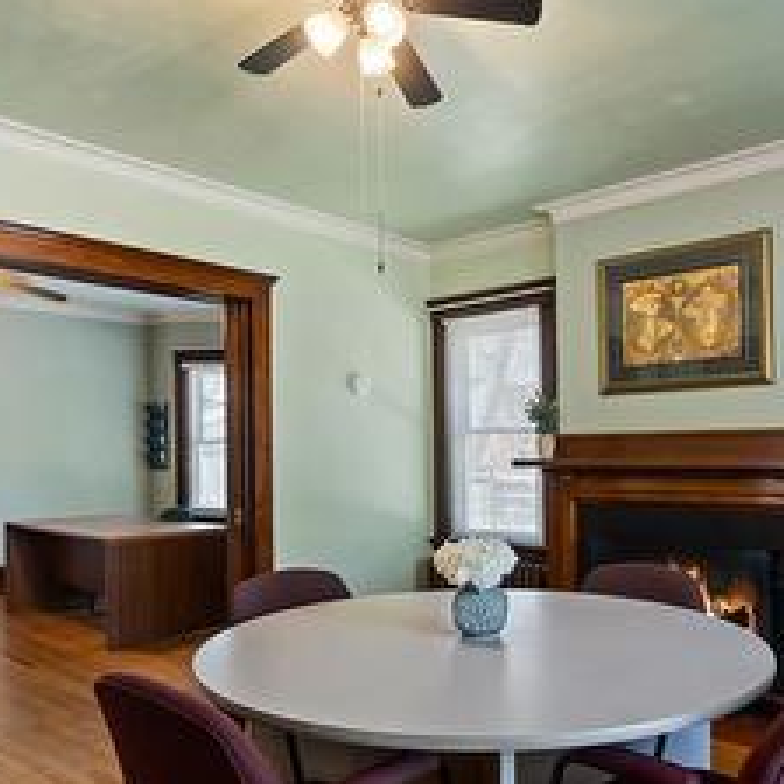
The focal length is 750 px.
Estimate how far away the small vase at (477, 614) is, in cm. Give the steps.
Endpoints: (451, 609), (509, 609)
Physical span ≈ 15.7 cm
Span in pixels = 509 − 451 = 58 px
Depth = focal length × physical span ÷ span in pixels = 750 × 15.7 ÷ 58 = 203.0 cm
